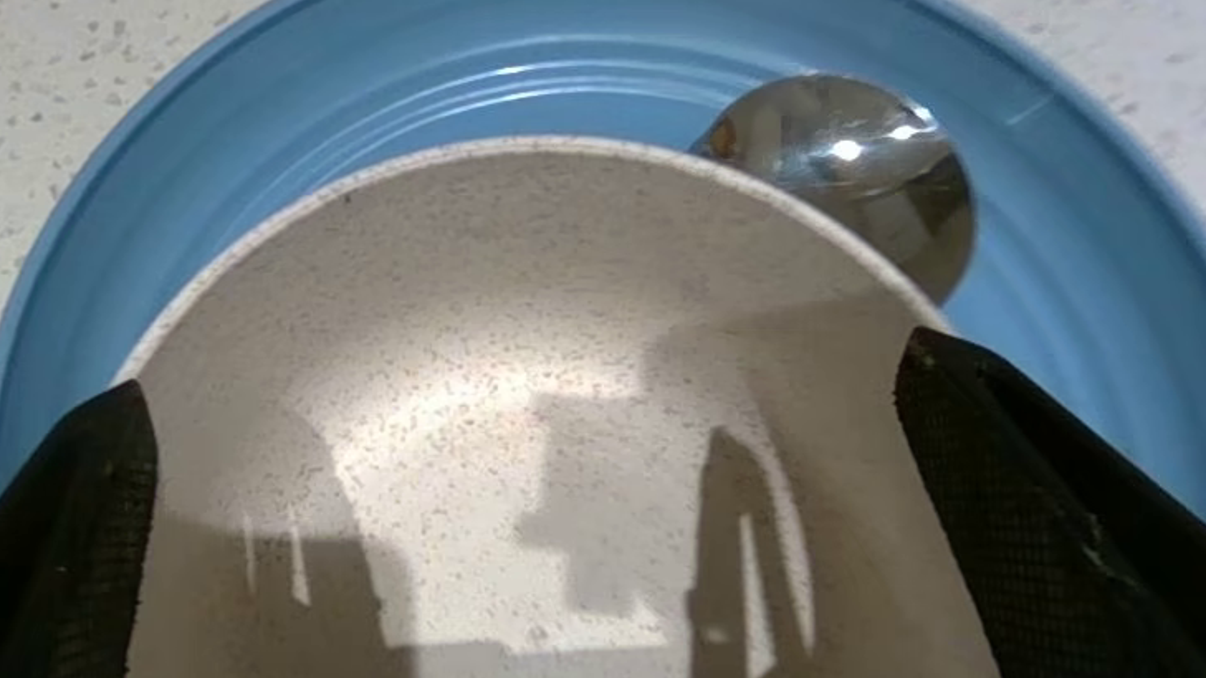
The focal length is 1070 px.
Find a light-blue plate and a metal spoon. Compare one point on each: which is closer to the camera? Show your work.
Light-blue plate: at (584, 25), depth ≈ 20.5 cm
Metal spoon: at (821, 133), depth ≈ 18.3 cm
Comparison: 18.3 < 20.5
Answer: metal spoon
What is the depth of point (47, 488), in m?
0.094
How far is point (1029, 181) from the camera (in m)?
0.187
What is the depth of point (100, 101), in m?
0.220
